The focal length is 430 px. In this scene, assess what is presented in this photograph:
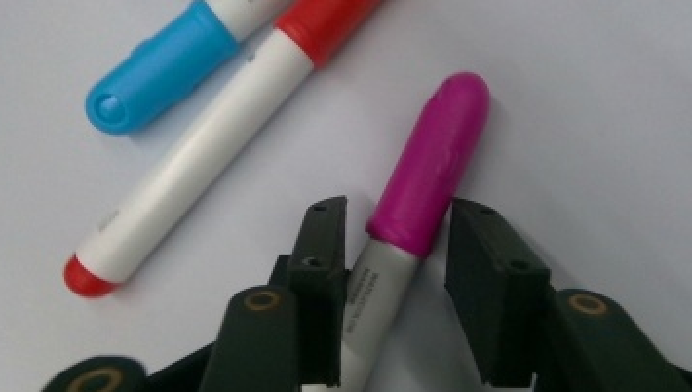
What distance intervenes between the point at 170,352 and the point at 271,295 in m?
0.07

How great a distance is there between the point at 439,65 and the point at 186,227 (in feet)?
0.28

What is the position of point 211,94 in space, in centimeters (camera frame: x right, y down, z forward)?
(-4.0, -3.1, 12.9)

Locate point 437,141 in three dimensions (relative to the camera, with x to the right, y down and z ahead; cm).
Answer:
(2.3, -1.4, 10.6)

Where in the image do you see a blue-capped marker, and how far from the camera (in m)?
(164, 67), 0.120 m

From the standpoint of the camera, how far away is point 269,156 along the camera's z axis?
0.12 metres

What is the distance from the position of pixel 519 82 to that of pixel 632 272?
5.6 centimetres

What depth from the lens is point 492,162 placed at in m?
0.11

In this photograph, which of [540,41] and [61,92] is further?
[61,92]

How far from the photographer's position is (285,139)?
0.12m

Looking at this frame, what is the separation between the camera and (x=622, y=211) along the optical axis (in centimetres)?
10.4

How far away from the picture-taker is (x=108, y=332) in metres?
0.12

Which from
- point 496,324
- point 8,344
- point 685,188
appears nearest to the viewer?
point 496,324

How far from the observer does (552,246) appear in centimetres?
10.6

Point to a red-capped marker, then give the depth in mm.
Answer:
(238,104), 115 mm

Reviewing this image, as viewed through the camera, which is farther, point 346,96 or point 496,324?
point 346,96

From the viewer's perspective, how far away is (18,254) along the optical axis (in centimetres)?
13.4

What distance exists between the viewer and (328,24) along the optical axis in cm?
11.4
